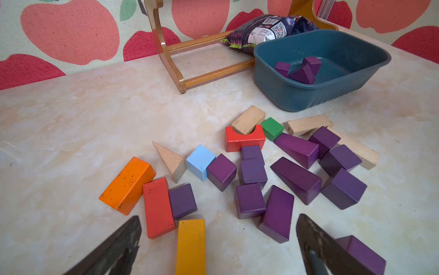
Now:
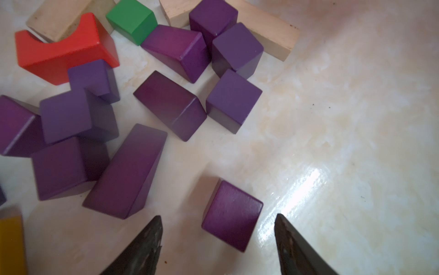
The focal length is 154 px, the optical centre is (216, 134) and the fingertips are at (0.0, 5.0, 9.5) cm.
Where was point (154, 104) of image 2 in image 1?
[291, 176]
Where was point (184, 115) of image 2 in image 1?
[314, 187]
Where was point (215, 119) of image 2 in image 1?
[326, 196]
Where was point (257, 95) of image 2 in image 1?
[364, 188]
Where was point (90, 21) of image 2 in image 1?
[260, 128]
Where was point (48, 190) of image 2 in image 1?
[244, 208]
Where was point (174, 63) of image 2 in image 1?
[298, 156]
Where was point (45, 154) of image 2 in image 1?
[243, 188]
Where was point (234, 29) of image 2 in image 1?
[342, 148]
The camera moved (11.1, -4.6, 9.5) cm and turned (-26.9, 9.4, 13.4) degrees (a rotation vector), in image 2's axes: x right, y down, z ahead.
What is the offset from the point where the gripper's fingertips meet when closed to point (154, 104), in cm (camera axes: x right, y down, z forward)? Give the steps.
Match in image 1: (291, 176)
Lens distortion: small
Without the rotation = (291, 176) rotated by (26.9, -9.4, -13.4) degrees = (261, 88)
Parallax in x = 261 - 154 = 107 px
Pixels from centre = 261 - 216 = 45 px
Depth = (focal length · move right - pixels from centre · move ahead) / parallax = (154 · 11.1 - 45 · 9.5) / 107 = (1709.4 - 427.5) / 107 = 1281.9 / 107 = 12.0 cm
Right of the camera ≈ -4.8 cm
Down from the camera ≈ -2.1 cm
From the fingertips = (right, down, depth) - fingertips = (-4.8, -2.1, 12.0) - (0.0, 5.0, 9.5) = (-4.8, -7.1, 2.5) cm
If I closed now, would that point be between the fingertips? no
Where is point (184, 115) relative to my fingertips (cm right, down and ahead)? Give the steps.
Match in image 1: (314, 187)
Lens distortion: small
Without the rotation = (314, 187) rotated by (26.9, -9.4, -13.4) degrees = (281, 93)
Parallax in x = 281 - 184 = 97 px
Pixels from centre = 281 - 216 = 65 px
Depth = (focal length · move right - pixels from centre · move ahead) / parallax = (154 · 11.1 - 65 · 9.5) / 97 = (1709.4 - 617.5) / 97 = 1091.9 / 97 = 11.3 cm
Right of the camera = (x - centre x) · depth / focal length = (184 - 216) · 11.3 / 154 = -2.3 cm
Down from the camera = (y - centre y) · depth / focal length = (115 - 134) · 11.3 / 154 = -1.4 cm
From the fingertips = (right, down, depth) - fingertips = (-2.3, -1.4, 11.3) - (0.0, 5.0, 9.5) = (-2.3, -6.4, 1.8) cm
If I closed now, would that point be between the fingertips? no
